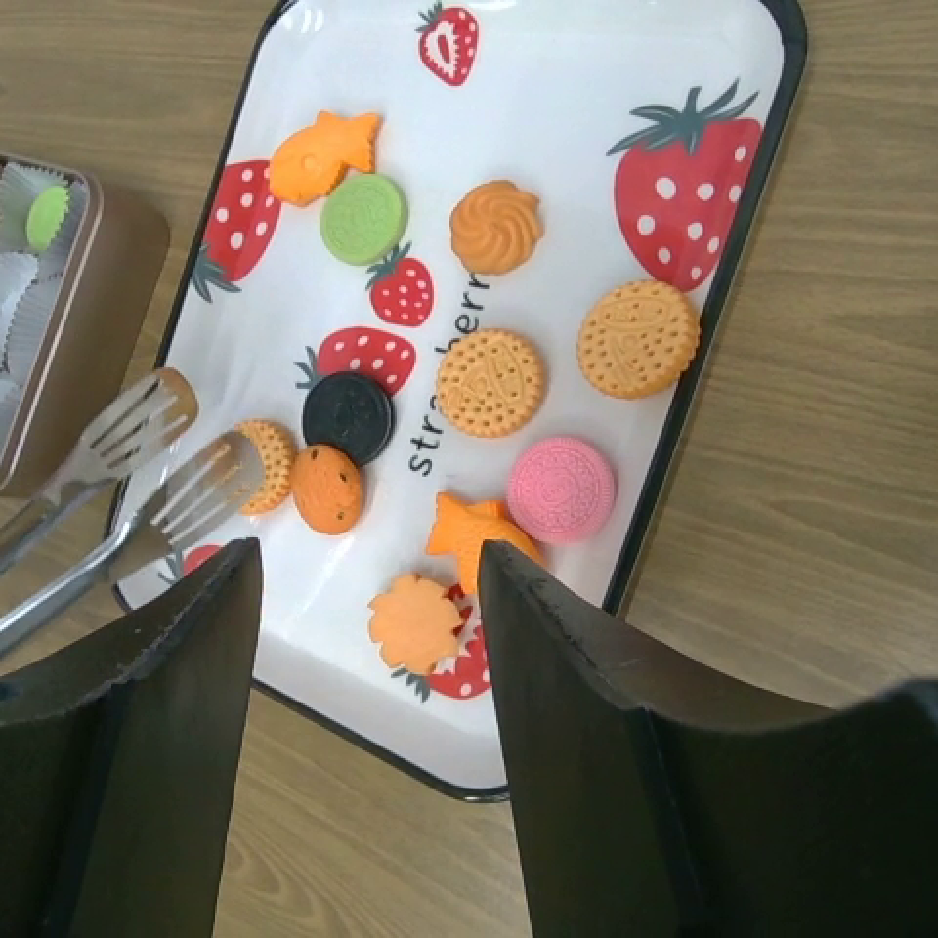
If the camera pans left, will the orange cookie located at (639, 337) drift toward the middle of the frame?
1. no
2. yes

1.

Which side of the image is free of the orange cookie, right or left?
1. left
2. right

1.

